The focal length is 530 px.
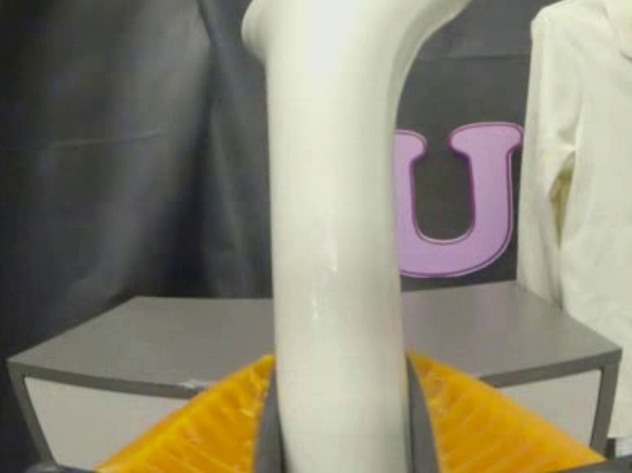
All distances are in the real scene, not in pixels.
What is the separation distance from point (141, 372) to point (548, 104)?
501 mm

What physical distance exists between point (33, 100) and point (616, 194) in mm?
719

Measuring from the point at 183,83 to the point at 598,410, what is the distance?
2.527 ft

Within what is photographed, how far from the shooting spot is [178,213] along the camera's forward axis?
2.613 ft

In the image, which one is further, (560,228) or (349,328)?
(560,228)

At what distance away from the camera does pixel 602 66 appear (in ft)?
1.626

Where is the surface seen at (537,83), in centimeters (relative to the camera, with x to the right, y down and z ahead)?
(25.2, -19.1, 53.7)

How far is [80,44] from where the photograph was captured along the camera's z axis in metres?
0.671

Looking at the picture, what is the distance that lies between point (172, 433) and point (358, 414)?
4.3 cm

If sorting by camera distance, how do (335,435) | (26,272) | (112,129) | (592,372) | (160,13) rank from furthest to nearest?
(160,13) → (112,129) → (26,272) → (592,372) → (335,435)

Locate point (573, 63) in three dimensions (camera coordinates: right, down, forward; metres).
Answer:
(0.286, -0.209, 0.506)

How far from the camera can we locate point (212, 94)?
0.862 meters

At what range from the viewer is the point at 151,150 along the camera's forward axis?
0.757 metres

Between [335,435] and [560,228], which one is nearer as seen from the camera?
[335,435]

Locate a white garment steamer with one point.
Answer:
(340, 207)

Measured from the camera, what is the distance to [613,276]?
0.497 m

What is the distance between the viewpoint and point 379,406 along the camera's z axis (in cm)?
12.2

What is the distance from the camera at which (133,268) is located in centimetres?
72.2
